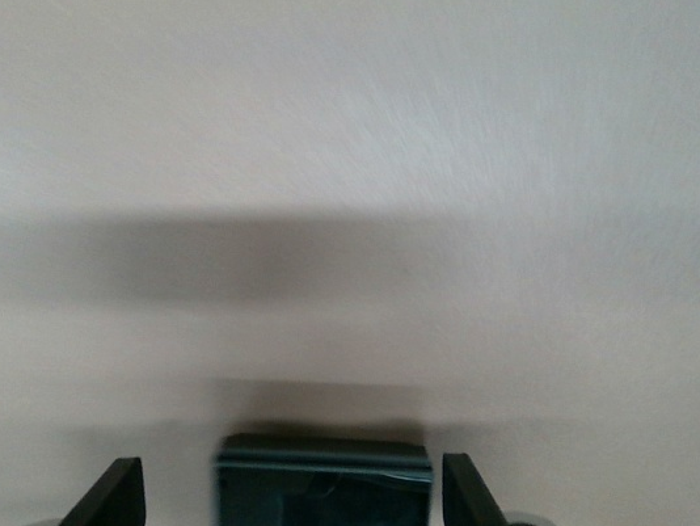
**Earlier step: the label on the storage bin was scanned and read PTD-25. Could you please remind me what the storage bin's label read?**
PTD-25

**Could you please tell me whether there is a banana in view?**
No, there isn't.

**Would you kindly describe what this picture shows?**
A plain, pale grey surface with soft shadows across it, and dark parts showing along the bottom edge.

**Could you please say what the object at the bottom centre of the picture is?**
A dark, glossy, box-like object

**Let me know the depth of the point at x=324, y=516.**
The camera is 6.4 inches from the point at x=324, y=516.

